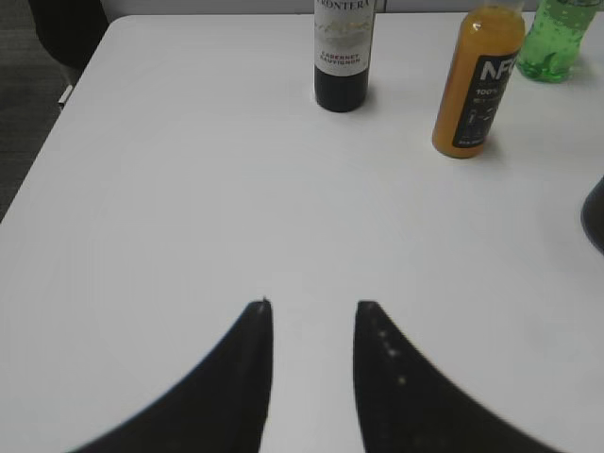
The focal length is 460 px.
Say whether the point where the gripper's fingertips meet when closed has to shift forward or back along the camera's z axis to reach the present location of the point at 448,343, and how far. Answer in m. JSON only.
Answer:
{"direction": "forward", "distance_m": 0.190}

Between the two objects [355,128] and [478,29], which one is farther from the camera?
[355,128]

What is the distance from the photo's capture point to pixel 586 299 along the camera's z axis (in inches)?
12.81

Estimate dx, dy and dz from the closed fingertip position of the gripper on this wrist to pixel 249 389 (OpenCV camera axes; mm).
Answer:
(-12, 0, -36)

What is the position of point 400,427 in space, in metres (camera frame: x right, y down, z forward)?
(0.014, 0.032, 0.070)

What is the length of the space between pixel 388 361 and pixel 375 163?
13.67 inches

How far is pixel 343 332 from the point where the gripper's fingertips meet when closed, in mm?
206

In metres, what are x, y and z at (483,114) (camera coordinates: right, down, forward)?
(0.147, -0.081, 0.382)

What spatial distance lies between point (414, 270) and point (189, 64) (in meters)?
0.364

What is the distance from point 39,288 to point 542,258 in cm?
38.0

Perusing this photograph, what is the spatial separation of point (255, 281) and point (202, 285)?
1.57 inches

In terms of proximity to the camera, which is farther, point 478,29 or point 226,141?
point 226,141

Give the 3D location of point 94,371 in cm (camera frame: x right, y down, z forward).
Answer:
(-14.0, 10.5, 31.0)

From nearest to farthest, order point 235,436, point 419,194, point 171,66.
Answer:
point 235,436 < point 419,194 < point 171,66

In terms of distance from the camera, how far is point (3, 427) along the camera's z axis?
0.950ft

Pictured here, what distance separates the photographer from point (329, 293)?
339 millimetres

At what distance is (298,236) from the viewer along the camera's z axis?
1.226ft

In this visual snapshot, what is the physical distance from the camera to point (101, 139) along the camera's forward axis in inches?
18.31

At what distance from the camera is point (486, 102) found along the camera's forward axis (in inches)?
14.69

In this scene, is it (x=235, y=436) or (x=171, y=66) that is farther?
(x=171, y=66)

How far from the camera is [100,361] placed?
0.315 metres

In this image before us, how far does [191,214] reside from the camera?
0.394 m

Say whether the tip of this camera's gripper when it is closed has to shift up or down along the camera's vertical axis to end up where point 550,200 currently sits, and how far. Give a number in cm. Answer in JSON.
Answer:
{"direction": "up", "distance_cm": 4.3}

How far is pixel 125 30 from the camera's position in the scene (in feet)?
1.978

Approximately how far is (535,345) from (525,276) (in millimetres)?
54

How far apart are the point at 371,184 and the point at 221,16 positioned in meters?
0.354

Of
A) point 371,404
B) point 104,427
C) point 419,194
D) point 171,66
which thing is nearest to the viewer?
point 371,404
